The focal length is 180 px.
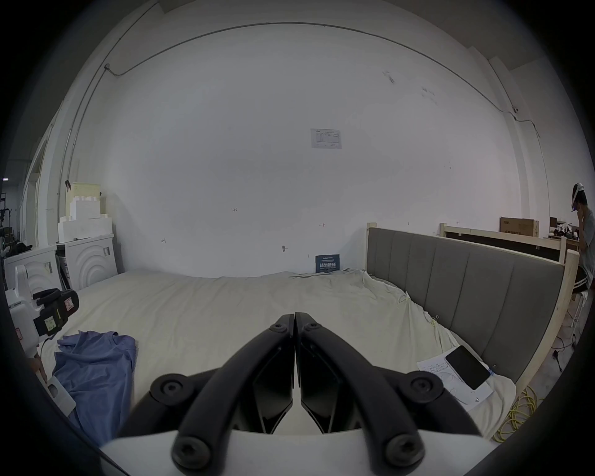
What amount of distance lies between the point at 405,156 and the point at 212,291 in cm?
172.9

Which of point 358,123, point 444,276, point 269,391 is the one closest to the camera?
point 269,391

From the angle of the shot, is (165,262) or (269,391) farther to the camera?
(165,262)

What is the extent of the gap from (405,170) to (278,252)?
1223 millimetres

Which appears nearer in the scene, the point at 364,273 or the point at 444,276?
the point at 444,276

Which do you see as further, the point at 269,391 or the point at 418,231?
the point at 418,231

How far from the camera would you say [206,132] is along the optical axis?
1.081 m

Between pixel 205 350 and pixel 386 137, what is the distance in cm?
172.8

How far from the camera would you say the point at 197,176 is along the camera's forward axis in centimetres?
112.3

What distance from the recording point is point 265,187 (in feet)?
3.843

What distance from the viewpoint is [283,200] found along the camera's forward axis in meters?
1.191

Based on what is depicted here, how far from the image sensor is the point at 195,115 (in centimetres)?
104.5

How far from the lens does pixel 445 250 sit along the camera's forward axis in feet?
1.519

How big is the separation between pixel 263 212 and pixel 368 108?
123.0 cm

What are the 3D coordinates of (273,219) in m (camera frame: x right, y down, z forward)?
(-0.166, -0.133, 1.201)

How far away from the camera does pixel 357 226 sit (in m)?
1.247

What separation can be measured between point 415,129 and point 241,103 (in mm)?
1520

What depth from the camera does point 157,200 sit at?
3.658 ft

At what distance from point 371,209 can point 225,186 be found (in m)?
1.081

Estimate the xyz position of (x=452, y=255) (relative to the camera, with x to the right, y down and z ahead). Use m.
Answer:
(0.502, 0.056, 0.424)

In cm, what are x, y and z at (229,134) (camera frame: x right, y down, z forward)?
(-51.0, -77.4, 109.9)

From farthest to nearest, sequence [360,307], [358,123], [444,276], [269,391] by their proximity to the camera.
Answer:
1. [358,123]
2. [360,307]
3. [444,276]
4. [269,391]

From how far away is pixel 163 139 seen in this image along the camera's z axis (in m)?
1.046
